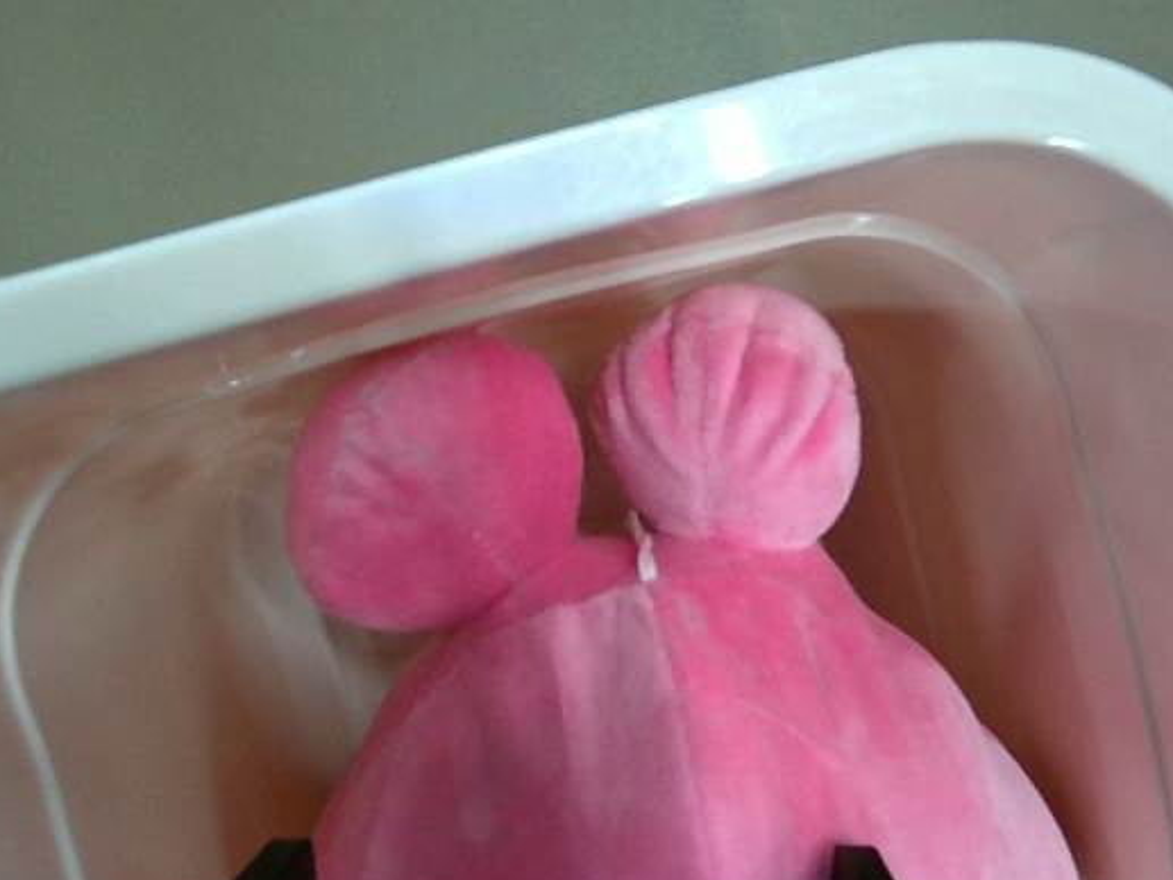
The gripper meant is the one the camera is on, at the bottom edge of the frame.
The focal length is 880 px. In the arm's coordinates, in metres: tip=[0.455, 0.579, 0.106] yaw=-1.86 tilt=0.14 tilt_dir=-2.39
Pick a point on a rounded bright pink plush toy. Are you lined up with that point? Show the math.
Rounded bright pink plush toy: at (593, 806)
Where the gripper would land: (583, 867)
Offset right in the image ≈ 0.001 m
Offset up in the image ≈ 0.020 m
Image right, in the arm's axes = (cos(yaw), sin(yaw)) = (cos(-1.86), sin(-1.86)) = (-0.285, -0.958)
Image up, in the arm's axes = (-sin(yaw), cos(yaw)) = (0.958, -0.285)
Move = offset right * image right + offset up * image up = 0.001 * (-0.285, -0.958) + 0.020 * (0.958, -0.285) = (0.019, -0.007) m
Target = tip + move = (0.455, 0.579) + (0.019, -0.007) = (0.474, 0.572) m
Distance to move = sqrt(0.019^2 + (-0.007)^2) = 0.02025 m
Lined up (within 0.02 m)? 0.02025 >= 0.02, so no
